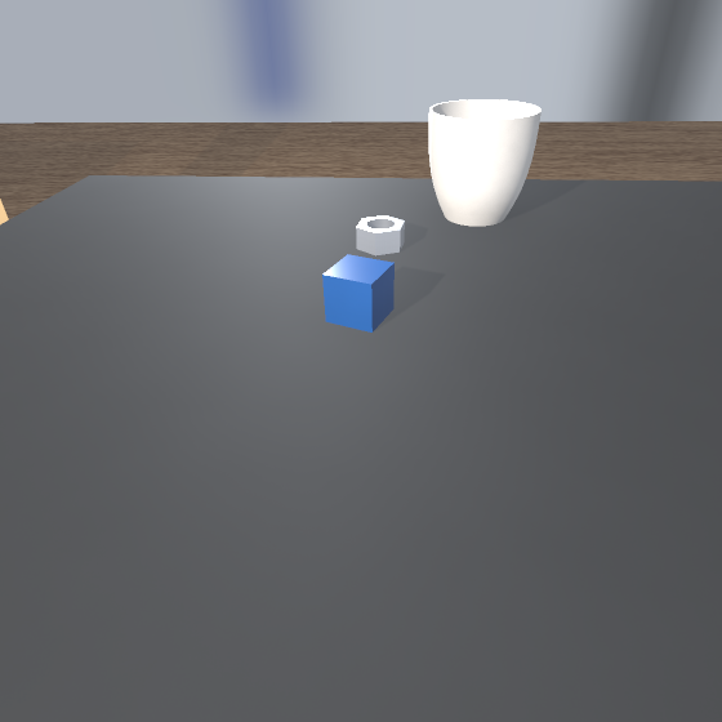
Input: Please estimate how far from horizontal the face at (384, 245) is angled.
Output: ~90 degrees.
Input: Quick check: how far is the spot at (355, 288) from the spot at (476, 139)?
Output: ~0.20m.
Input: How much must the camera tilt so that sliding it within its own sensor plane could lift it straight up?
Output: ~34 degrees.
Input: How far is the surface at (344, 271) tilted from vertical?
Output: ~89 degrees.
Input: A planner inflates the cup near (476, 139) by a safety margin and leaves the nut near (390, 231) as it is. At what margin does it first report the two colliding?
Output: ~0.06m.
